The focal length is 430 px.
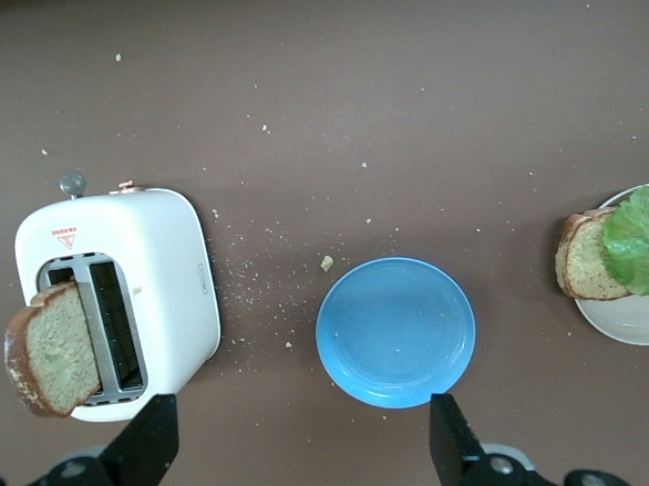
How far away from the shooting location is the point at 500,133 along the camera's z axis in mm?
509

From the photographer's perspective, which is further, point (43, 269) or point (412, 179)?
point (412, 179)

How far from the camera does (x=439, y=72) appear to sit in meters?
0.50

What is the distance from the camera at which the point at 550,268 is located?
1.738 ft

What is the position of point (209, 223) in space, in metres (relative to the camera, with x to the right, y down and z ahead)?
(-0.146, -0.026, 0.552)

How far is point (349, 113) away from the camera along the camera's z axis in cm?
51.9

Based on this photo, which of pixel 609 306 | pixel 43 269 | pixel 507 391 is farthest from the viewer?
pixel 507 391

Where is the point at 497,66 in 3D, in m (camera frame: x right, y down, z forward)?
(0.204, -0.208, 0.498)

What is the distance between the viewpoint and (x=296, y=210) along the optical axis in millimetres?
542

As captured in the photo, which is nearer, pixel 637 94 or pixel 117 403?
pixel 117 403

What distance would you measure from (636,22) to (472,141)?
223 millimetres

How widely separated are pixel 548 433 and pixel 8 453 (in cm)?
76.2

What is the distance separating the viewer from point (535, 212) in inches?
20.49

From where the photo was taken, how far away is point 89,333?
1.372ft

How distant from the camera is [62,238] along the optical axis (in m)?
0.40

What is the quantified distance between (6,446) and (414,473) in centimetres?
58.7

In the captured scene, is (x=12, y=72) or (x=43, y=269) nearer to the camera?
(x=43, y=269)

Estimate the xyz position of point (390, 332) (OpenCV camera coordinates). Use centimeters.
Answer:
(8.5, 11.6, 55.2)

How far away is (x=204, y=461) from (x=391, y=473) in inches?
10.37

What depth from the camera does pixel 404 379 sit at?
0.56 meters

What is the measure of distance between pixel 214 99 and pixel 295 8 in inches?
5.69

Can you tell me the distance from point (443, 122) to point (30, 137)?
0.52 meters

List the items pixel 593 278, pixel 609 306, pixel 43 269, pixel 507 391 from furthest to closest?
pixel 507 391, pixel 609 306, pixel 593 278, pixel 43 269
